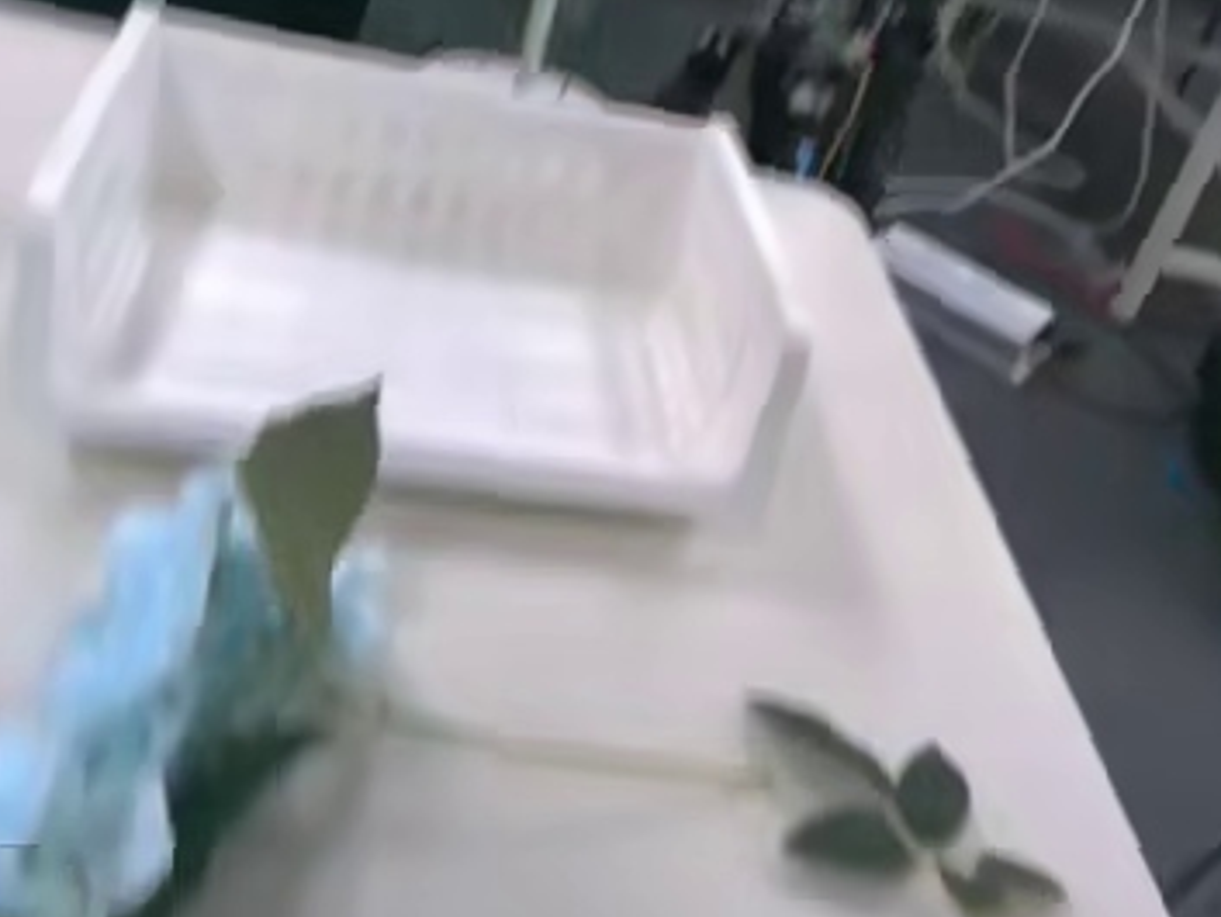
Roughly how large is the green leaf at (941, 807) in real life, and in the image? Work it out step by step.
Real size ≈ 3.5 cm
Edge pixels: (902, 768), (963, 829)
Apparent size = √((963 - 902)² + (829 - 768)²) = 86 px
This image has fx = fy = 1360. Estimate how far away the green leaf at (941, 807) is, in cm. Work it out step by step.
Depth = focal length · real size / apparent size = 1360 · 3.5 / 86 = 55.3 cm
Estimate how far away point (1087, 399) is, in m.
2.501
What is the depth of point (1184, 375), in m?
2.689
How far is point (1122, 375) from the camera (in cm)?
261.8
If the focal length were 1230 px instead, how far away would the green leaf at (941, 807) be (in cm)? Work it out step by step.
Depth = focal length · real size / apparent size = 1230 · 3.5 / 86 = 50.1 cm
